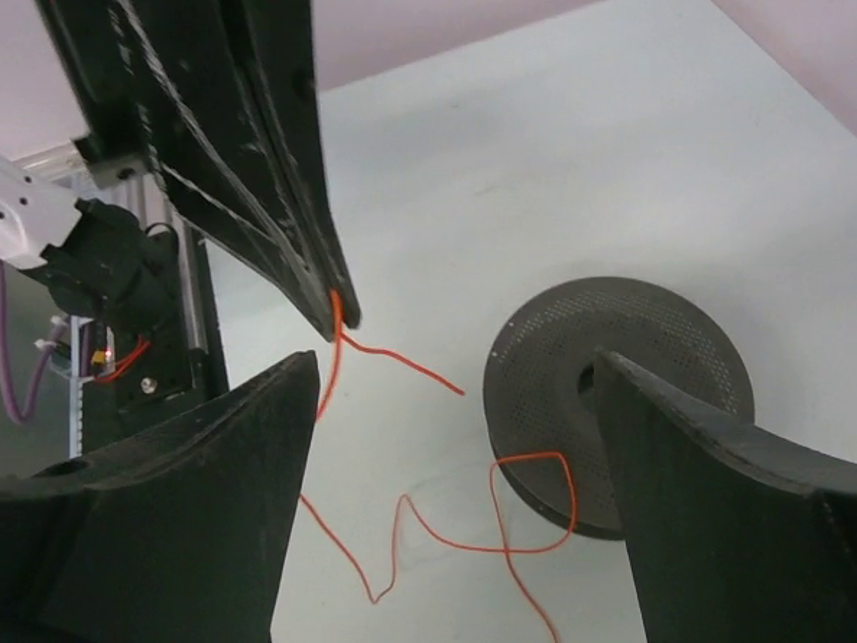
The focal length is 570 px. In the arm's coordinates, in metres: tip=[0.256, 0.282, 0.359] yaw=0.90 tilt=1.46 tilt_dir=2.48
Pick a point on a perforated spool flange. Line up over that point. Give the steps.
Perforated spool flange: at (541, 361)
Going straight down, the gripper lands at: (496, 561)
Error right in the image ≈ 0.042 m
Error up in the image ≈ 0.133 m
Image right, in the arm's axes = (cos(yaw), sin(yaw)) = (cos(0.90), sin(0.90)) = (0.622, 0.783)
Image up, in the arm's axes = (-sin(yaw), cos(yaw)) = (-0.783, 0.622)
Move = error right × image right + error up × image up = 0.042 × (0.622, 0.783) + 0.133 × (-0.783, 0.622) = (-0.078, 0.116) m
Target = tip + move = (0.256, 0.282) + (-0.078, 0.116) = (0.178, 0.398) m
Distance to move = √((-0.078)² + 0.116²) = 0.140 m
Lined up already (within 0.02 m)? 0.140 ≥ 0.02, so no
